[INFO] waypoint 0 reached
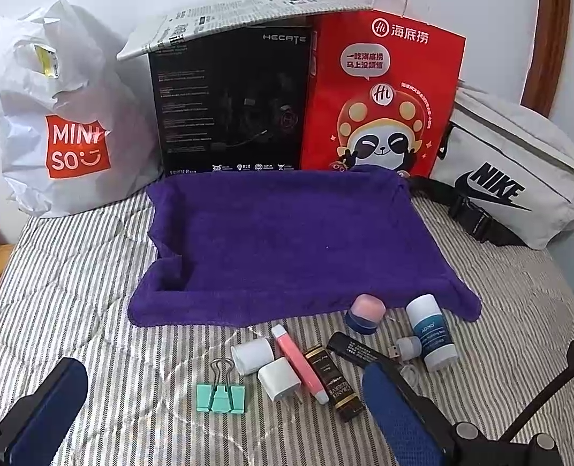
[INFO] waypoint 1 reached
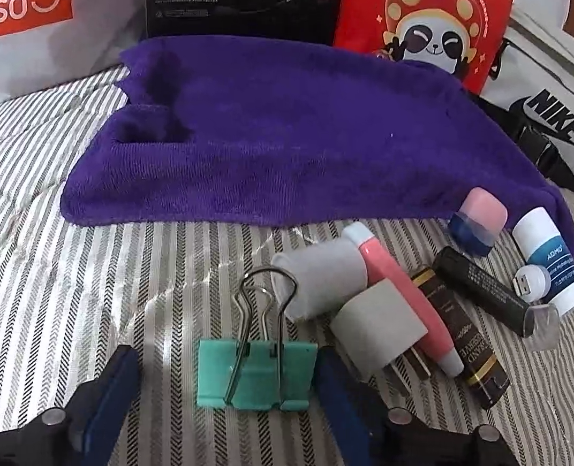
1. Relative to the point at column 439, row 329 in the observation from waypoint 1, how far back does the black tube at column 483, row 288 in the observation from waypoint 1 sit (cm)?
2.8 centimetres
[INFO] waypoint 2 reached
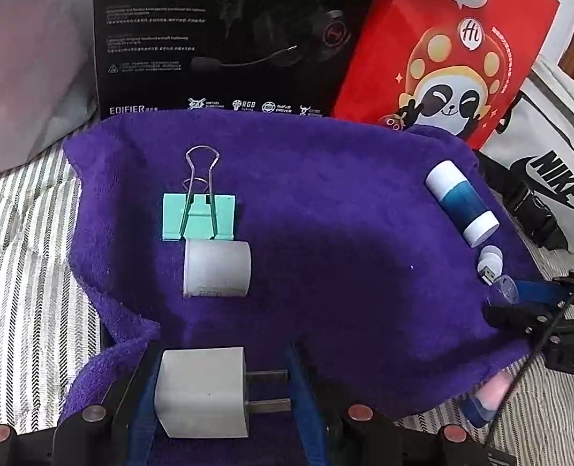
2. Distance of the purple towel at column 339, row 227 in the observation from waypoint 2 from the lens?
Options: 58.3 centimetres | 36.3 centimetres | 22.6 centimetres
22.6 centimetres
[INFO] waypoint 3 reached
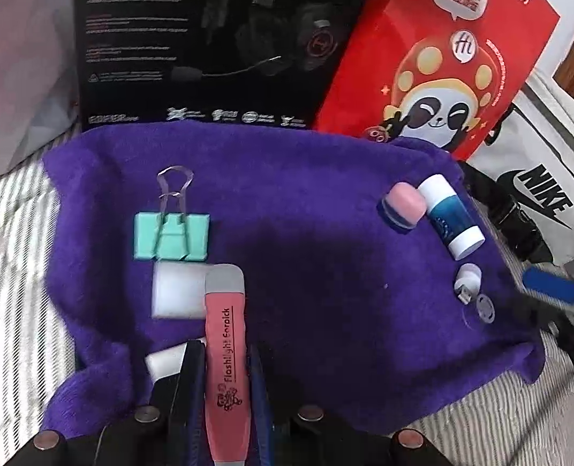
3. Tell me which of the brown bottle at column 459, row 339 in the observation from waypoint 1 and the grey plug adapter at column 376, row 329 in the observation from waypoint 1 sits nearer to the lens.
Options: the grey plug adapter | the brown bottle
the grey plug adapter
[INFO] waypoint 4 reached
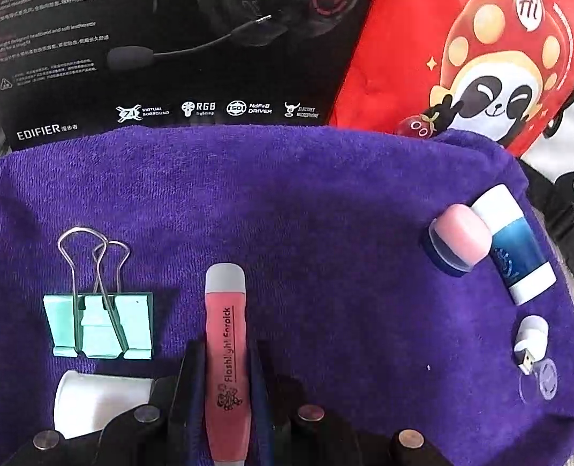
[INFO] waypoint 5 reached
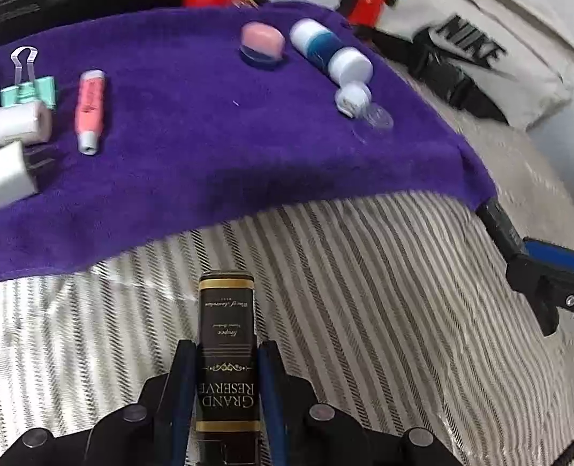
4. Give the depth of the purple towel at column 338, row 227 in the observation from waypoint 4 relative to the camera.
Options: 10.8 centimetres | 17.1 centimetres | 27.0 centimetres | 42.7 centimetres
17.1 centimetres
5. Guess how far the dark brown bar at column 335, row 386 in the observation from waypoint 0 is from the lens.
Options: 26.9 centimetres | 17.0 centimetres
26.9 centimetres
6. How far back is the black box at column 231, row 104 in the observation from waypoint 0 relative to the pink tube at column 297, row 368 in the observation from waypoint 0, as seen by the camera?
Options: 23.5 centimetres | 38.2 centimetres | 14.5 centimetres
14.5 centimetres
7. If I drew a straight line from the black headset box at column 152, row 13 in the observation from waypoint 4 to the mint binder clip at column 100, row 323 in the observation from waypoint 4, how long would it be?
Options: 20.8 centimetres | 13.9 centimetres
13.9 centimetres
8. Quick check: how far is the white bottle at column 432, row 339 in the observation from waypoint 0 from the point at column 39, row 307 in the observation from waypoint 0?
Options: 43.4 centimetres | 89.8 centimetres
43.4 centimetres
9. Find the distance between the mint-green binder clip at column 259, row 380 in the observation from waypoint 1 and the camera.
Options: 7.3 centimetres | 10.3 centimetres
10.3 centimetres
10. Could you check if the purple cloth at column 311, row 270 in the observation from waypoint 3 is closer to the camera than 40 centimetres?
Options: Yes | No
Yes
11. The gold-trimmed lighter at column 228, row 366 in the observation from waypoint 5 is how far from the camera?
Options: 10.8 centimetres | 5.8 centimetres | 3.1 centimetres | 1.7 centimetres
10.8 centimetres
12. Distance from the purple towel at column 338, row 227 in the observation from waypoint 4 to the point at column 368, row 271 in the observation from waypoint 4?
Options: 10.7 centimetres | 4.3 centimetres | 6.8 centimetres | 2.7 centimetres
2.7 centimetres
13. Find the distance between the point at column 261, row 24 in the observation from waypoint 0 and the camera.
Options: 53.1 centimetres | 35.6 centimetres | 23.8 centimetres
35.6 centimetres
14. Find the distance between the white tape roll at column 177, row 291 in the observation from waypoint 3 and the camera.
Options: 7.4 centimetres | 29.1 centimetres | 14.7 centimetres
14.7 centimetres
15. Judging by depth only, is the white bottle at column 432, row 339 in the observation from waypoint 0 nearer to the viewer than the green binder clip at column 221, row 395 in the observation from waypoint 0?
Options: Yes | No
No
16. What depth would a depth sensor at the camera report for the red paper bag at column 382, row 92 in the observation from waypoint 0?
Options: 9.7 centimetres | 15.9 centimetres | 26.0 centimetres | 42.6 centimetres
42.6 centimetres
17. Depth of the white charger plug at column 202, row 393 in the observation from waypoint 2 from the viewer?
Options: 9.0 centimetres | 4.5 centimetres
9.0 centimetres
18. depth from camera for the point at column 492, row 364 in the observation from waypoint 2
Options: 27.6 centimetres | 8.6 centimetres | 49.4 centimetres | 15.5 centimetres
15.5 centimetres
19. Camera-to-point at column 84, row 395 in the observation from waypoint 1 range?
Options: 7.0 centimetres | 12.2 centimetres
7.0 centimetres
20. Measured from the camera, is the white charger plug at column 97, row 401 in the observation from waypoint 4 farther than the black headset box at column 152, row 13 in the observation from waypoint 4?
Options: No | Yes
No
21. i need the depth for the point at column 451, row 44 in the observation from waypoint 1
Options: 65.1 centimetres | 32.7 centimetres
32.7 centimetres
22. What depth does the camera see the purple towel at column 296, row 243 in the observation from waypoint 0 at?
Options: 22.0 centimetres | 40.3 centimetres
40.3 centimetres
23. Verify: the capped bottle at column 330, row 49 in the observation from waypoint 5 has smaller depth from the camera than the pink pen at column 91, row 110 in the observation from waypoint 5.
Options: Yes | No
No
